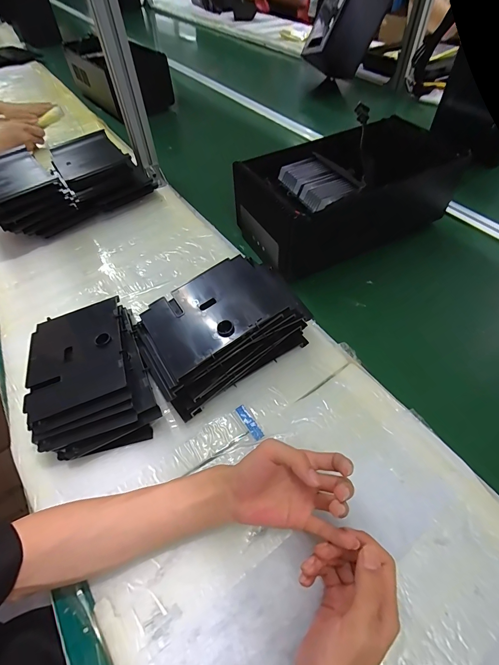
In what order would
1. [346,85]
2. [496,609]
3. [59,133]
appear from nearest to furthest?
[496,609]
[59,133]
[346,85]

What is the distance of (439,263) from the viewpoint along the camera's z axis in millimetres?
666

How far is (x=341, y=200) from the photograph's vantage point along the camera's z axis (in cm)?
48.9

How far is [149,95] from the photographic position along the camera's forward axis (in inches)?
39.50

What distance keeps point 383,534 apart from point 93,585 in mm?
298

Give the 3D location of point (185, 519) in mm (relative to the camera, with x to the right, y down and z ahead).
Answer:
(-63, 186, 326)

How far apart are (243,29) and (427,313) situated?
5.706 ft

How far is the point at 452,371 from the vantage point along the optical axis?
2.266 feet

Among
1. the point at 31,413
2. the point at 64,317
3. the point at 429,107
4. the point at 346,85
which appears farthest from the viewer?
the point at 346,85

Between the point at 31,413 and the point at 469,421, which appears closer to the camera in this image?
the point at 31,413

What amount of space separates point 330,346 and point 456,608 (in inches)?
11.80

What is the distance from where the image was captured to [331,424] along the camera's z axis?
40.6cm

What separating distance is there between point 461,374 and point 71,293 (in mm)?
773

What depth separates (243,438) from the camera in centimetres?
40.5

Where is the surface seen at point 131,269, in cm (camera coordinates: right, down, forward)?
(-21.4, -11.4, 59.7)

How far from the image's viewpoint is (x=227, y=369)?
40.8cm

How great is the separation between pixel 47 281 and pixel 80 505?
0.414m

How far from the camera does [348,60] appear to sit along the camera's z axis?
1.013 meters

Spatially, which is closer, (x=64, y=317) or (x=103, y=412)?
(x=103, y=412)

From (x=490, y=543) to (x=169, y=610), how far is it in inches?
12.66

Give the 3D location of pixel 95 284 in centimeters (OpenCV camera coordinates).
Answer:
(-27.0, -8.5, 57.9)

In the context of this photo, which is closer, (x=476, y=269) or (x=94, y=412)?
(x=94, y=412)

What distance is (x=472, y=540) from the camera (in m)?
0.329
